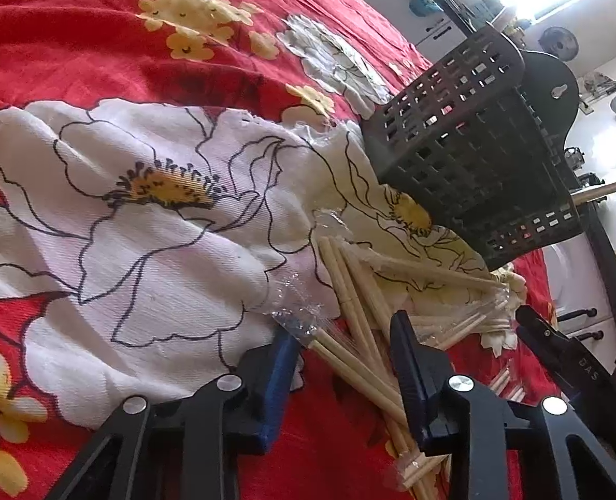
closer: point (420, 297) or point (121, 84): point (121, 84)
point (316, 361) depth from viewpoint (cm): 11.5
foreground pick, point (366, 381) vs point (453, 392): point (453, 392)
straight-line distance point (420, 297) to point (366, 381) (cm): 7.4
